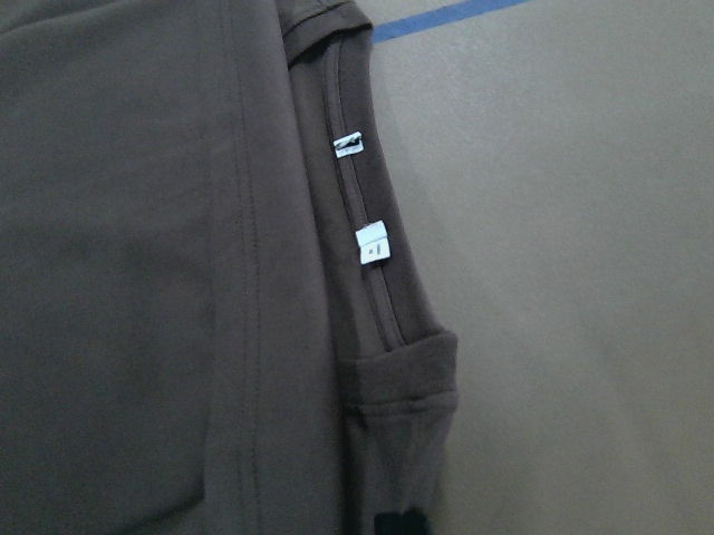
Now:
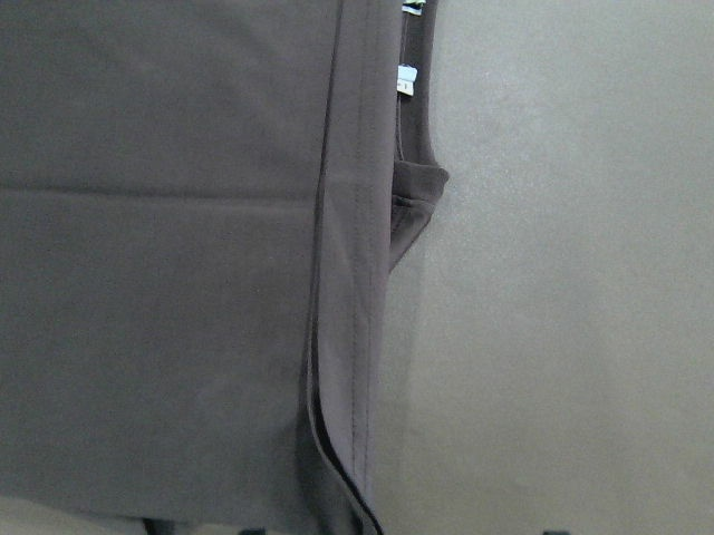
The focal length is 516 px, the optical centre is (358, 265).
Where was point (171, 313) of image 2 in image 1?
out of view
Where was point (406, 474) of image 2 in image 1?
out of view
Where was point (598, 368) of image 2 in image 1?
out of view
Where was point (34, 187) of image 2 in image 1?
out of view
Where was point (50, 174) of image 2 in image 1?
out of view
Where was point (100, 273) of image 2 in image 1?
out of view
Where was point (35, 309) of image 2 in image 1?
out of view
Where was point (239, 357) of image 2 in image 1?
out of view
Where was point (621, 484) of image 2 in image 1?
out of view
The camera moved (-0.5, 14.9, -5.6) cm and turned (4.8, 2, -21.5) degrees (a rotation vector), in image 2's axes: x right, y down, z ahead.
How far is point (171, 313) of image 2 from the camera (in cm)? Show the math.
In image 1: out of view, so can't triangulate
Depth by eye ≈ 21.2 cm
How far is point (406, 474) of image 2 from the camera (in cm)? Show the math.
In image 1: out of view, so can't triangulate
Depth by eye ≈ 19.3 cm
